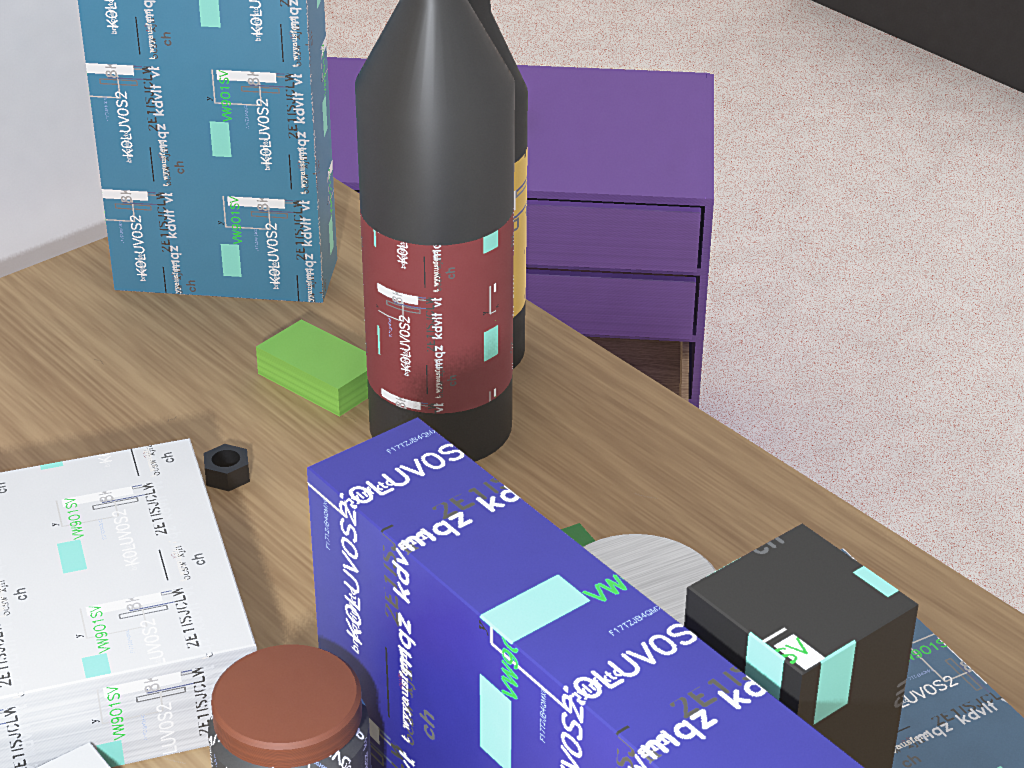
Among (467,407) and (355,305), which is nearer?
(467,407)

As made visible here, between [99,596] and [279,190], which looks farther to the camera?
[279,190]

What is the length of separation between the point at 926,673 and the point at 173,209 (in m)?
0.583

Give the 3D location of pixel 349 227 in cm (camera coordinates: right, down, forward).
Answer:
(-11.5, -11.1, 143.6)

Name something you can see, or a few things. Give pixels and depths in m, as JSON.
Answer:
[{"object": "jar", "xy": [289, 712], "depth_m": 0.875}, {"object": "nut", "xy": [226, 467], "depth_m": 1.185}]

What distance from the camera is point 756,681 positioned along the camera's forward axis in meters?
0.802

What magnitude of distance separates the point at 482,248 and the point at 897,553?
29.2cm

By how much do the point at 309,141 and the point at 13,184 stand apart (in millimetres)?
299

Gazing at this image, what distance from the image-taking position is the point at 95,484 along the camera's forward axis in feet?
3.586

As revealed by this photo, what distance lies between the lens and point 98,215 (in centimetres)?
153.3

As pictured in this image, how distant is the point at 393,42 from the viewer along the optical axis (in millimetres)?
1078

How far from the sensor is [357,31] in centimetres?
375.8

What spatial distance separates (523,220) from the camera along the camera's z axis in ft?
4.074

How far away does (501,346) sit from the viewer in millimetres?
1183

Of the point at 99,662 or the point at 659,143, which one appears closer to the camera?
the point at 99,662

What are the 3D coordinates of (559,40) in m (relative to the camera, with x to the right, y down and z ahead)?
(0.088, -0.635, 3.732)

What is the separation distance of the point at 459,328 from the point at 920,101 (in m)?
2.545

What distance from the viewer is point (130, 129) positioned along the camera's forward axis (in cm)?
129.2
